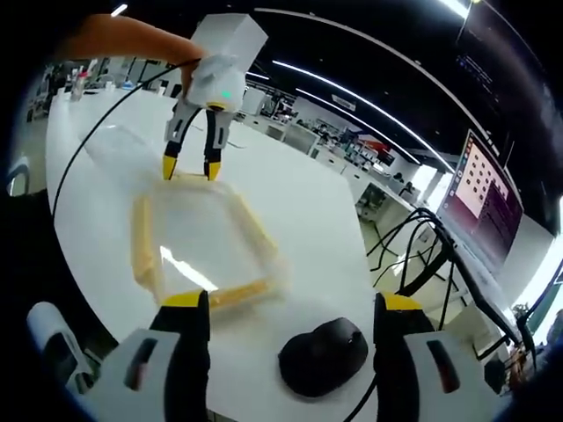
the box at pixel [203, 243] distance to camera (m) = 0.193
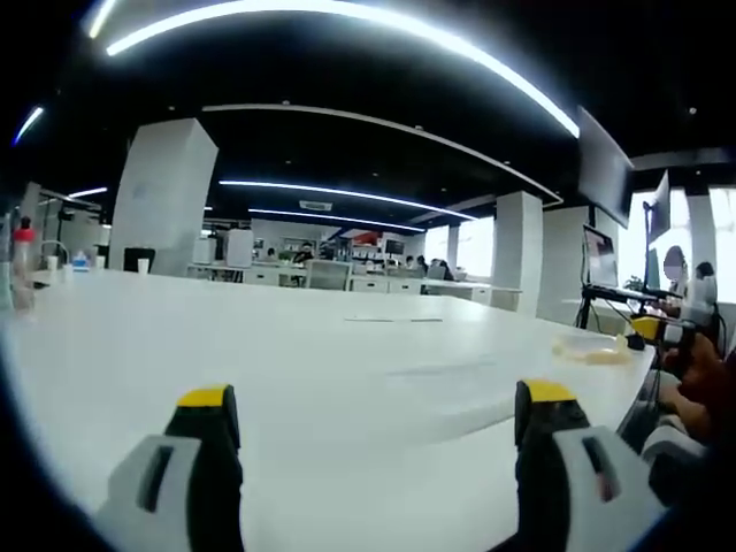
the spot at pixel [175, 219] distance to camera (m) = 2.126
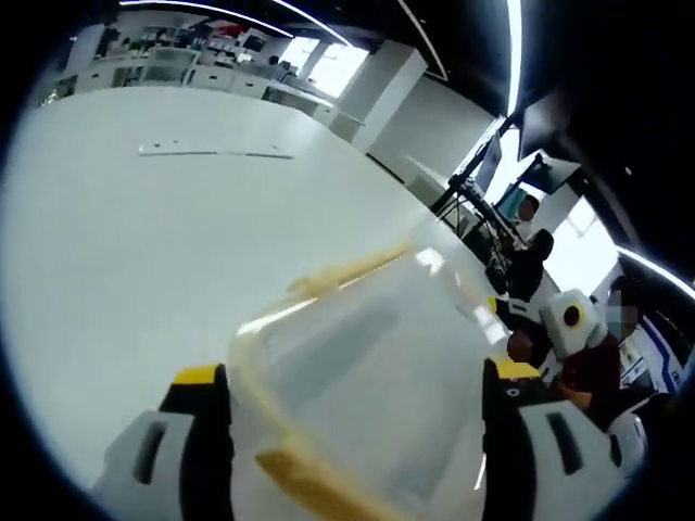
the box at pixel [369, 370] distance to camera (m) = 0.169
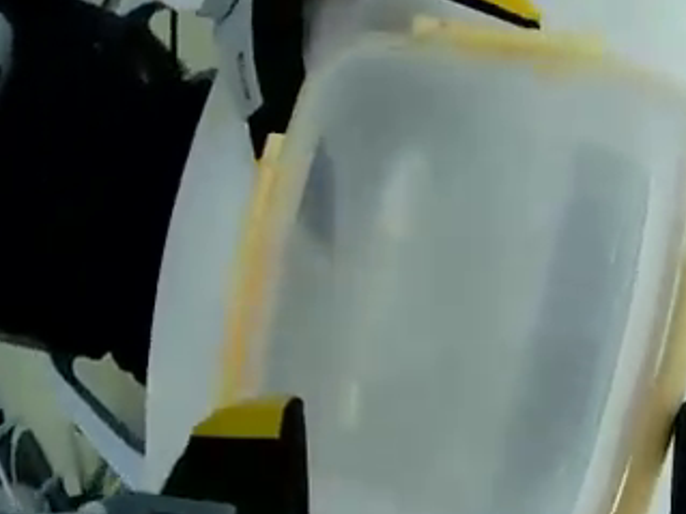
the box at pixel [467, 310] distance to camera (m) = 0.192
